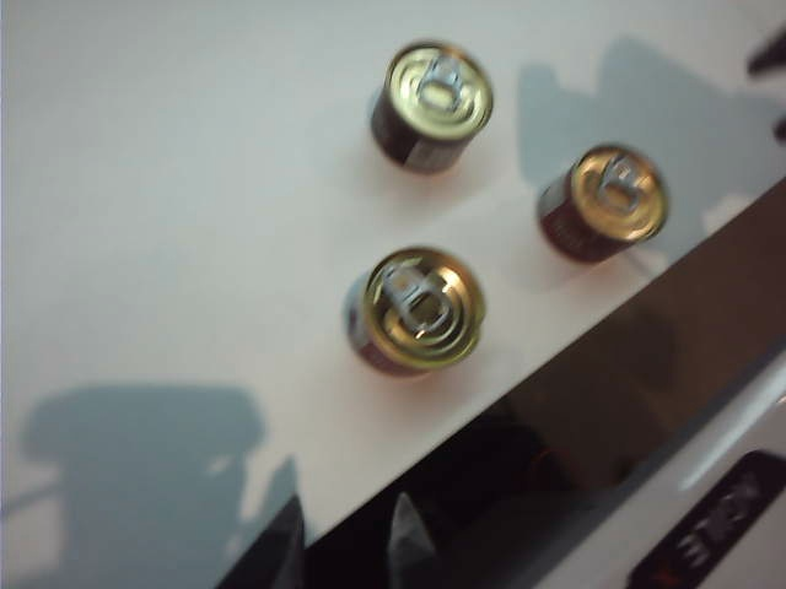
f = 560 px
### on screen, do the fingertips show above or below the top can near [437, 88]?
below

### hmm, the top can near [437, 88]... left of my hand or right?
right

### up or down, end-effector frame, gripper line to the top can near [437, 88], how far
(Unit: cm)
up 3.7 centimetres

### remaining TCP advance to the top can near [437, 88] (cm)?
about 21.6 centimetres

